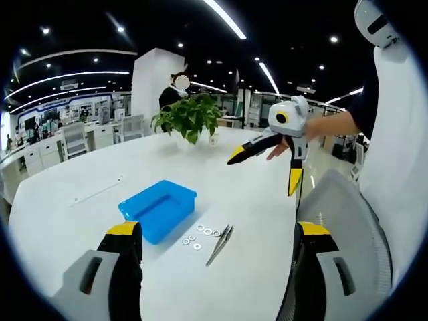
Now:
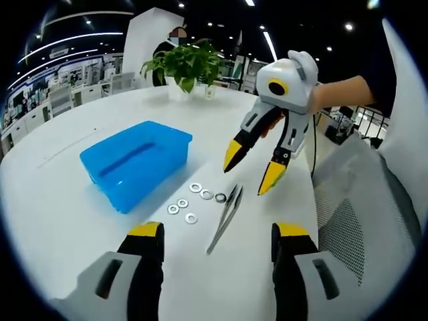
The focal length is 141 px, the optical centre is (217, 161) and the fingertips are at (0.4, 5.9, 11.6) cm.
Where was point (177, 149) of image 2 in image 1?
[186, 203]
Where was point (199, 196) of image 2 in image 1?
[203, 233]
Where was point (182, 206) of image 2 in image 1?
[192, 240]
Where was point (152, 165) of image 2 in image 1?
[171, 216]
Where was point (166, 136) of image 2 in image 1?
[178, 192]
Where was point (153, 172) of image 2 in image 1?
[172, 220]
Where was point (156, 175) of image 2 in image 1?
[173, 221]
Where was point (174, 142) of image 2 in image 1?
[184, 198]
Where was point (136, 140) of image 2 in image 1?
[156, 194]
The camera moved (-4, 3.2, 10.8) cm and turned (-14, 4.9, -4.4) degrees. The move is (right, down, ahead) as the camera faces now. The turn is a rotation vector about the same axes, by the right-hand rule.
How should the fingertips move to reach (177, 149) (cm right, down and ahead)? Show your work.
Match in image 1: (186, 203)
Lens distortion: too large to triangulate
Estimated depth ≈ 21.2 cm
Right of the camera = (x − centre x) × depth ÷ focal length = (177 − 217) × 21.2 ÷ 141 = -6.0 cm
Down from the camera = (y − centre y) × depth ÷ focal length = (149 − 161) × 21.2 ÷ 141 = -1.8 cm
Offset = (right, down, depth) − fingertips = (-6.0, -1.8, 21.2) − (0.4, 5.9, 11.6) = (-6.4, -7.7, 9.6) cm
If I closed now, would that point be between the fingertips? no
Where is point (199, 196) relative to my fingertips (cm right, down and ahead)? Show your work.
Match in image 1: (203, 233)
Lens distortion: too large to triangulate
Estimated depth ≈ 19.8 cm
Right of the camera ≈ -2.5 cm
Down from the camera ≈ 5.2 cm
Offset = (right, down, depth) − fingertips = (-2.5, 5.2, 19.8) − (0.4, 5.9, 11.6) = (-2.9, -0.7, 8.2) cm
If I closed now, would that point be between the fingertips? no
